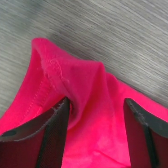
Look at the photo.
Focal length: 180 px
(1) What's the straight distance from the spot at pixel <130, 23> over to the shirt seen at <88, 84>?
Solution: 7.5 cm
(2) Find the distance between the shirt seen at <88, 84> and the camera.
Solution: 16.5 cm
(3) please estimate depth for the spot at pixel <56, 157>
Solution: 9.5 cm
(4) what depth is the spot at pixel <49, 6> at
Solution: 16.4 cm
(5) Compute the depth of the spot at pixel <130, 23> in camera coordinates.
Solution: 17.2 cm
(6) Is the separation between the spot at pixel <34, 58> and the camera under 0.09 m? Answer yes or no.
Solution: No
